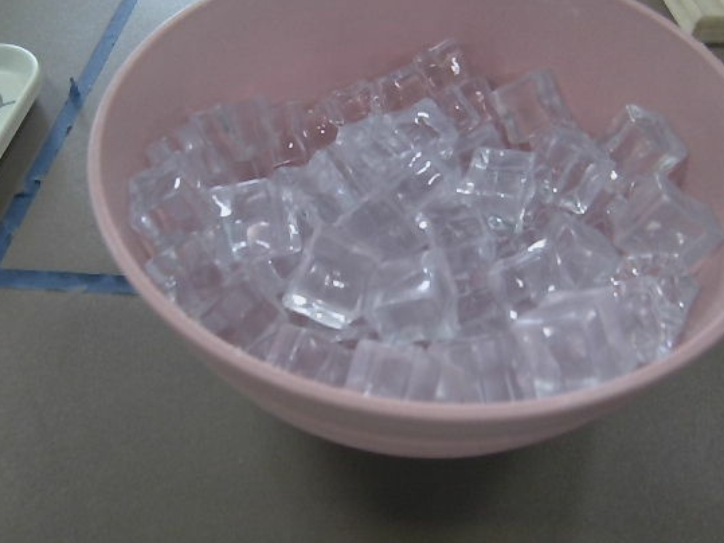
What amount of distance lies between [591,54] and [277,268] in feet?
0.475

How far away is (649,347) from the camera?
6.46 inches

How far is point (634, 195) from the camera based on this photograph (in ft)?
0.709

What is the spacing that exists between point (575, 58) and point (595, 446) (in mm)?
146

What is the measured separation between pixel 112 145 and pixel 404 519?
15.3cm

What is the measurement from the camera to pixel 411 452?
0.163 m

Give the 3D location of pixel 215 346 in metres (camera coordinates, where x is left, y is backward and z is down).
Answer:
(0.033, -0.140, 0.017)

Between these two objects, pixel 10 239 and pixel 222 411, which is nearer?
pixel 222 411

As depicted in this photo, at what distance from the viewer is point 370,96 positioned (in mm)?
262

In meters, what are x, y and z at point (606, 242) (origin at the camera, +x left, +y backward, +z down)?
(-0.082, -0.211, -0.010)

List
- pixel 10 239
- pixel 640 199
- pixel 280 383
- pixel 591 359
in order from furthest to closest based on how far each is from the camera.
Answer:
pixel 10 239 > pixel 640 199 > pixel 591 359 > pixel 280 383

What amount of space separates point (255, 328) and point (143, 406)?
82mm

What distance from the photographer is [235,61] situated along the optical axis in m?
0.236

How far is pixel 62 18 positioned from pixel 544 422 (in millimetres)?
401

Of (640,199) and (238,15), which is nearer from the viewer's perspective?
(640,199)

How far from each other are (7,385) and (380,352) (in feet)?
0.532

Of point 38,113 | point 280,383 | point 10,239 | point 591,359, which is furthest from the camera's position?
point 38,113

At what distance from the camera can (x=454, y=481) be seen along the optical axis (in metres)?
0.218

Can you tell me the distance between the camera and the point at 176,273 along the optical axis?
0.179m

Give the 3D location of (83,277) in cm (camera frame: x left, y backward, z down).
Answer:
(12.1, -27.2, 0.3)

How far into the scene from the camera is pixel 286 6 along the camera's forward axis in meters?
0.240

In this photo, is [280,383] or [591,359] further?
[591,359]

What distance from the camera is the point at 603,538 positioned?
207 millimetres
